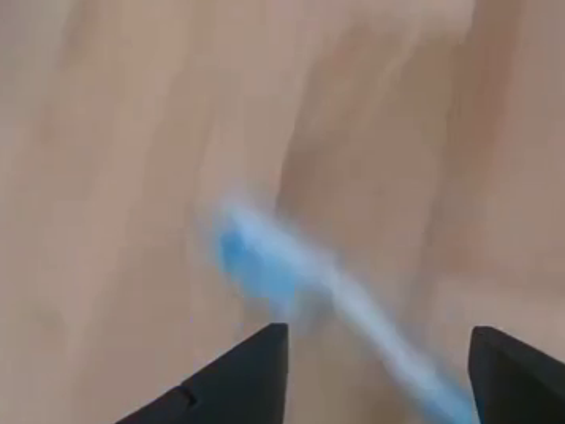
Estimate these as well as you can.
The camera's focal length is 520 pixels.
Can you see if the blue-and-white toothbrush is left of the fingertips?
yes
